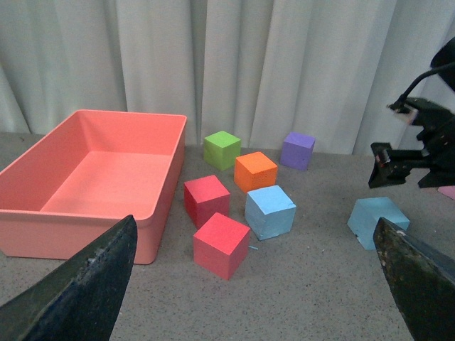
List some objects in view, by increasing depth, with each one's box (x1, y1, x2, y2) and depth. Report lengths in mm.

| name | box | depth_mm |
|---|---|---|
| pink object | [193, 212, 250, 280] | 379 |
| light blue cube | [245, 185, 296, 240] | 437 |
| pink object | [184, 175, 230, 229] | 460 |
| light blue cube | [348, 197, 410, 250] | 465 |
| orange cube | [234, 152, 278, 193] | 535 |
| green cube | [203, 131, 241, 170] | 607 |
| pink plastic bin | [0, 110, 186, 264] | 609 |
| purple cube | [280, 132, 316, 170] | 635 |
| white curtain | [0, 0, 455, 154] | 648 |

